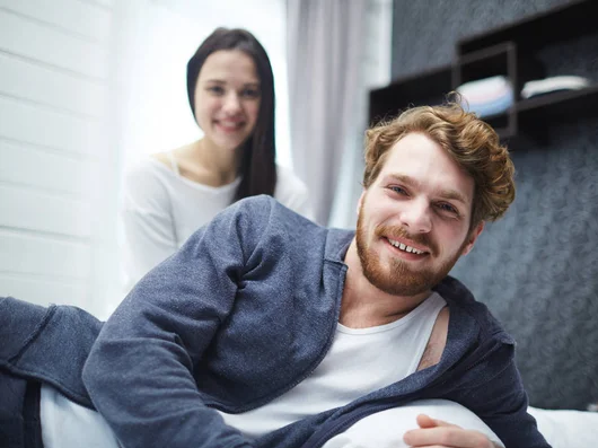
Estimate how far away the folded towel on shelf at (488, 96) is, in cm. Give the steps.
Edges: (461, 104), (512, 91)
Physical span ≈ 24.0 cm
Apparent span = √((512 - 461)² + (104 - 91)²) = 53 px
Focal length ≈ 570 px
Depth = focal length · physical span / apparent span = 570 · 24.0 / 53 = 258.1 cm
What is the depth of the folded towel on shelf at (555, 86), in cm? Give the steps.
Edges: (520, 93), (590, 81)
Physical span ≈ 29.7 cm
Apparent span = √((590 - 520)² + (93 - 81)²) = 71 px
Depth = focal length · physical span / apparent span = 570 · 29.7 / 71 = 238.4 cm
